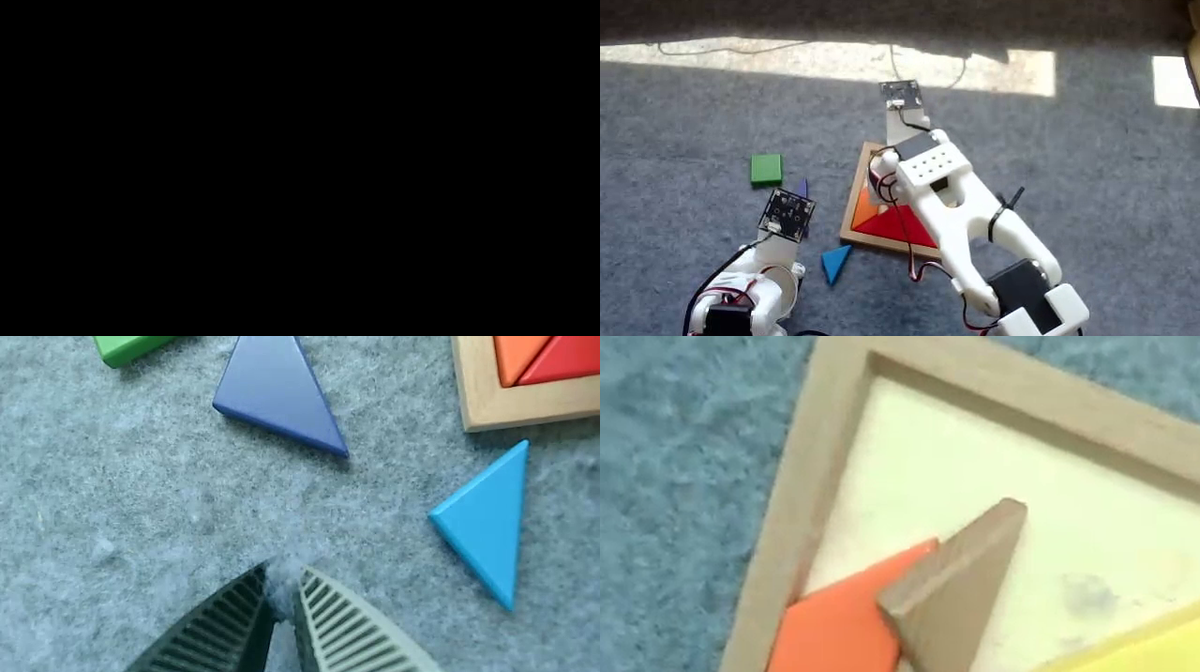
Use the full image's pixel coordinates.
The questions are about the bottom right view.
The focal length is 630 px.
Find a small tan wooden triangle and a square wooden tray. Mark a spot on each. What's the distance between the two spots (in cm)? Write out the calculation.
Small tan wooden triangle: at (955, 601), depth ≈ 12.2 cm
Square wooden tray: at (1095, 432), depth ≈ 11.7 cm
Offset in the image plane ≈ 4.1 cm
Depth offset = 12.2 - 11.7 = 0.5 cm
Straight-line distance = √(offset in the image plane² + depth offset²) = √(4.1² + 0.5²) = 4.1 cm
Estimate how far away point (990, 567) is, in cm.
12.3
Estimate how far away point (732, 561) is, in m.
0.138
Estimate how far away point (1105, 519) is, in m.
0.127
